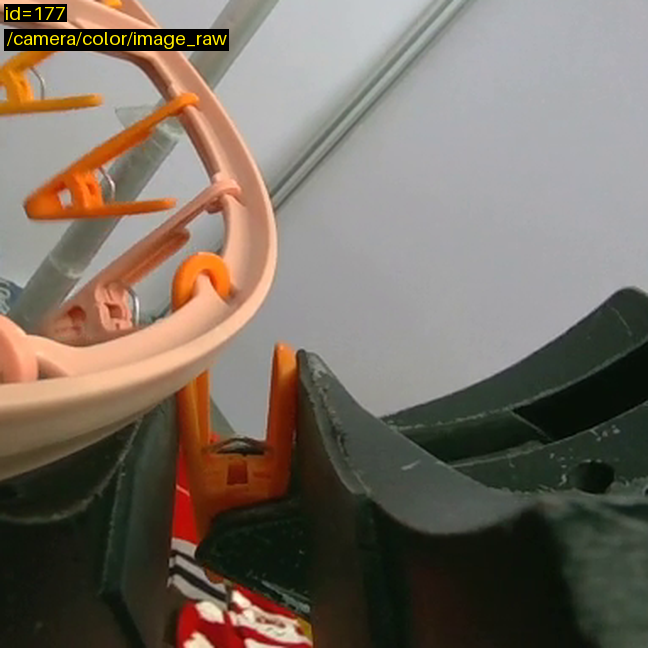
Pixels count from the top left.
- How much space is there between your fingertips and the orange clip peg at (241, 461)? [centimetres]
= 2.3
